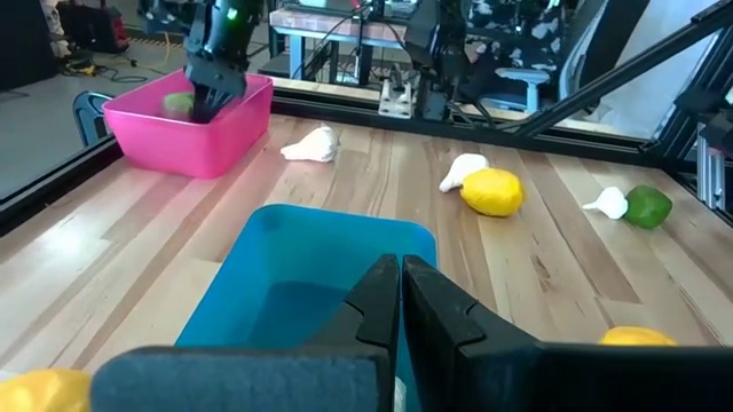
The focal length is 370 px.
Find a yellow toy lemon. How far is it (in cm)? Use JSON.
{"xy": [493, 193], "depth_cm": 38.6}
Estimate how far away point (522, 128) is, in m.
0.563
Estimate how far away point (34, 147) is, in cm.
214.2
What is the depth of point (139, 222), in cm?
33.2
